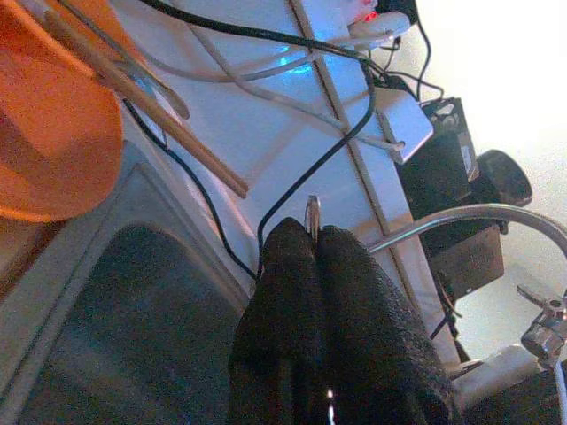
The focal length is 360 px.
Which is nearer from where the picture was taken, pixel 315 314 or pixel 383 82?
pixel 315 314

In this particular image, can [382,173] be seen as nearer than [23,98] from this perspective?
No

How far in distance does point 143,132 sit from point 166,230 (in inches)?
3.93

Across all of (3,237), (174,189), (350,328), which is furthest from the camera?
(174,189)

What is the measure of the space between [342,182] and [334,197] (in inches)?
0.85

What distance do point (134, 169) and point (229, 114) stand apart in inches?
5.10

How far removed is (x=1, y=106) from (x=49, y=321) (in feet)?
0.345

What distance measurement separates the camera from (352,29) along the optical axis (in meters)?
0.371

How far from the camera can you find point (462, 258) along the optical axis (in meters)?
0.597

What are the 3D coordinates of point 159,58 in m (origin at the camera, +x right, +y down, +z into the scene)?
(-0.121, -0.149, 0.344)

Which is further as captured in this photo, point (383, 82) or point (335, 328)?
point (383, 82)

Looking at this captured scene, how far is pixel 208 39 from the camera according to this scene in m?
0.335

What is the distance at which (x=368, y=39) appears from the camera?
34.4 cm

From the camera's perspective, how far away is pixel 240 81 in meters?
0.360

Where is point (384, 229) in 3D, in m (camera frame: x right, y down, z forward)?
(0.129, 0.022, 0.468)

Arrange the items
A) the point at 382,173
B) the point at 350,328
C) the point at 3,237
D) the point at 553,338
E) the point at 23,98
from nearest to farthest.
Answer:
the point at 350,328
the point at 3,237
the point at 23,98
the point at 553,338
the point at 382,173

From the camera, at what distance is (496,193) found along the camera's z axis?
63.0 cm

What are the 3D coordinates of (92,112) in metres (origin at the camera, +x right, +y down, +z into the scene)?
(-0.123, -0.064, 0.228)

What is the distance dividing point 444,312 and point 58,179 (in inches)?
23.15

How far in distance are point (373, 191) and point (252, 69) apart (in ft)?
0.662

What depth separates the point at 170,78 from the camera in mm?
355

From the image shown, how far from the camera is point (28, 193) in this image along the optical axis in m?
0.158

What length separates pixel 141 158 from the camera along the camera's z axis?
0.310 metres
